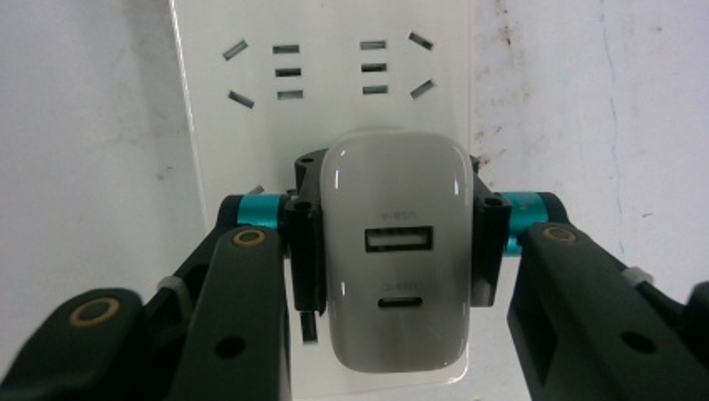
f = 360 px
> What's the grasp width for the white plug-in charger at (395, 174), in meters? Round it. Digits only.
0.03
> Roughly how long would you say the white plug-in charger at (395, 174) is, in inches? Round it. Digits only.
2
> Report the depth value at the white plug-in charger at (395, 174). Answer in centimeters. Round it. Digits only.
8
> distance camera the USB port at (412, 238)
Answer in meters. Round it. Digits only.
0.08
